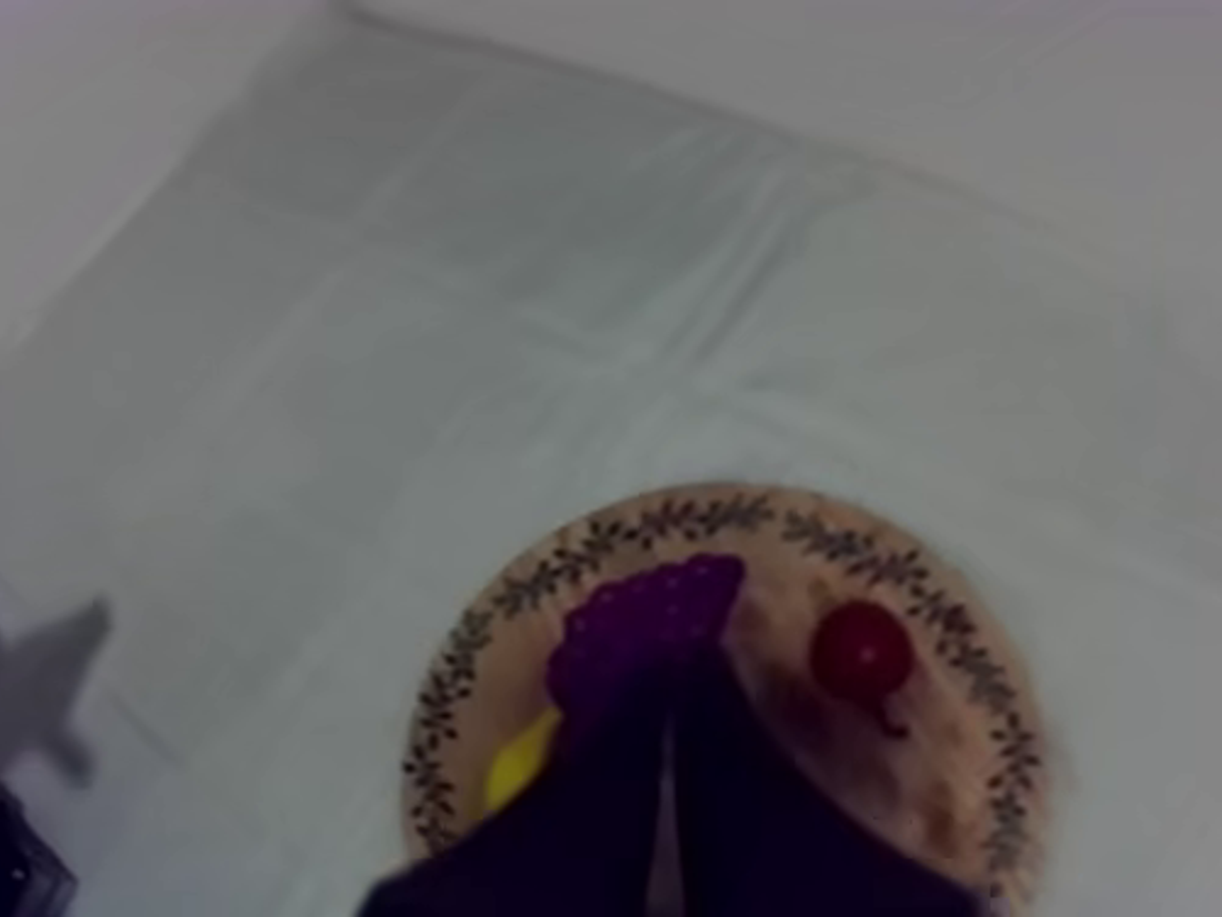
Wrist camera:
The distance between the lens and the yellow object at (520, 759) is 43 centimeters.
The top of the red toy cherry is 5 centimeters above the tabletop.
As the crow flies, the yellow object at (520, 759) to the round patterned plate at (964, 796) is 21 centimeters.
